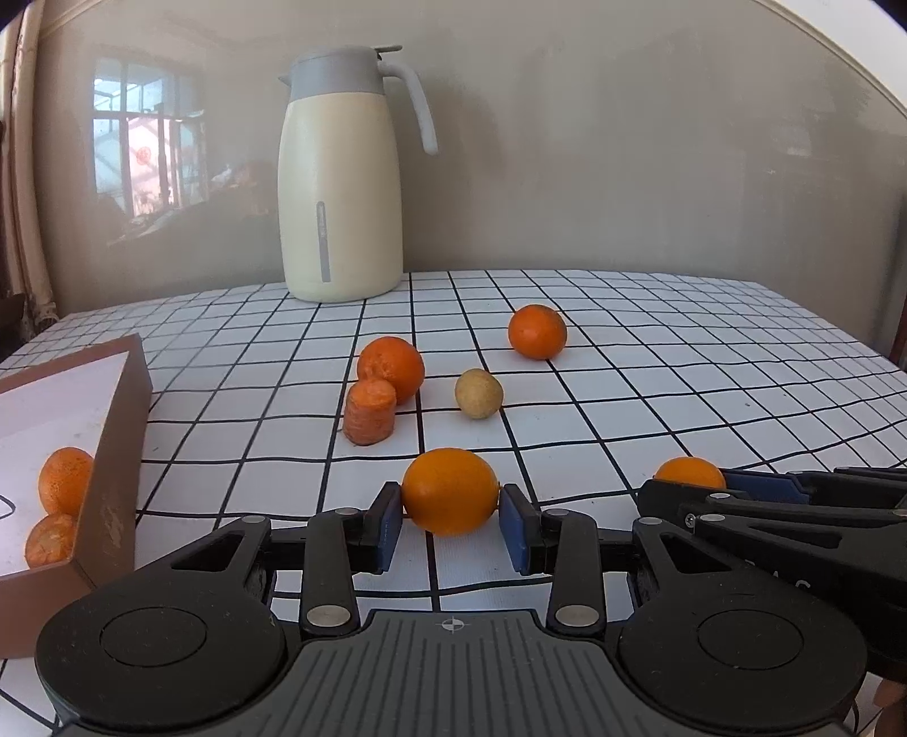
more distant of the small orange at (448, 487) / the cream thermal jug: cream thermal jug
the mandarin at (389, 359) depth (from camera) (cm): 23
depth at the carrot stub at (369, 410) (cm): 20
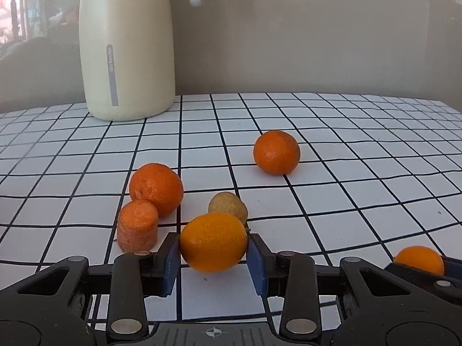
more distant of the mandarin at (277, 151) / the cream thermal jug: cream thermal jug
